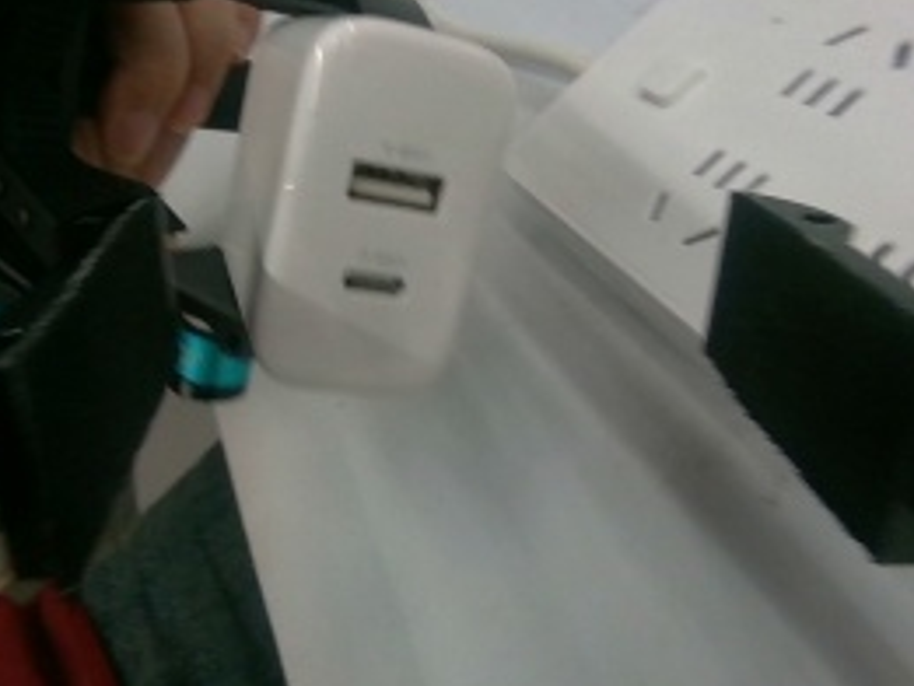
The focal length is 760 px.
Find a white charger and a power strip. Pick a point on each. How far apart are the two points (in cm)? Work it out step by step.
White charger: pixel (379, 103), depth ≈ 10.3 cm
Power strip: pixel (821, 85), depth ≈ 16.2 cm
Gap across the image ≈ 9.6 cm
Depth gap = 16.2 - 10.3 = 5.9 cm
Straight-line distance = √(gap across the image² + depth gap²) = √(9.6² + 5.9²) = 11.3 cm
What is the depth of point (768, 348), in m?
0.098
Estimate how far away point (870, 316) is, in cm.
8.0
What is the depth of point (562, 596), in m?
0.167
